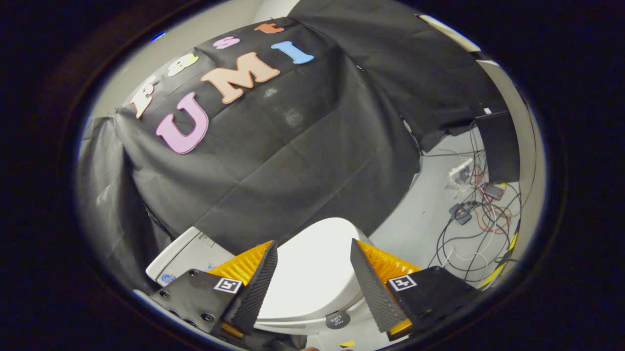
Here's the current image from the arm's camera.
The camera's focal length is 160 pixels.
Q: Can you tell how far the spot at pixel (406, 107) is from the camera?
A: 32.1 inches.
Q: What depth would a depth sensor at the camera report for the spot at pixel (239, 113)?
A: 23.7 inches.
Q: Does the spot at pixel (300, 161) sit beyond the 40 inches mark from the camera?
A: No.
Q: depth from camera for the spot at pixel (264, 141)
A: 25.8 inches.
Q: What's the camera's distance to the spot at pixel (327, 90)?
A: 28.2 inches.
